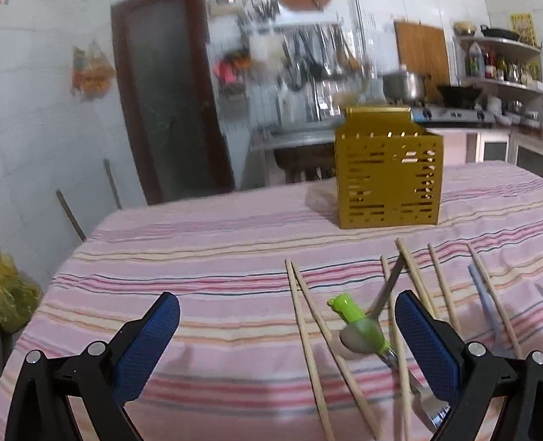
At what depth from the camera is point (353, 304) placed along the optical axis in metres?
0.228

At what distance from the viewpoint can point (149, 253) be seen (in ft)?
1.213

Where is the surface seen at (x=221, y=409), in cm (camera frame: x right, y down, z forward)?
(-4.0, 14.2, 15.6)

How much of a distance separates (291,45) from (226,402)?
160.9cm

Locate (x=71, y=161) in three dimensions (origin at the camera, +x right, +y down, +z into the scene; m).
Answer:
(-1.189, -0.346, 1.190)

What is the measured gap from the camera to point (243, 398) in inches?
6.48

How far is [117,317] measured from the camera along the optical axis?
0.251 metres

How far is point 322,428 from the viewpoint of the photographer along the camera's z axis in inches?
5.27

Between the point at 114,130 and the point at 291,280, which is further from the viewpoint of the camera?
the point at 114,130

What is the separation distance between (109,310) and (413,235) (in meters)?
0.400

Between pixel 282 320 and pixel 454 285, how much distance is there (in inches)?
7.18

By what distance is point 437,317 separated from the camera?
0.629 feet

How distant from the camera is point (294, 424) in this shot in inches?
5.54

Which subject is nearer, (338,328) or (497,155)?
(338,328)

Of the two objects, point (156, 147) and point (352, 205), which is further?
point (156, 147)

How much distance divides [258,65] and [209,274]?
52.73 inches

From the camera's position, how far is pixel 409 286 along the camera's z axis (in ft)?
0.777
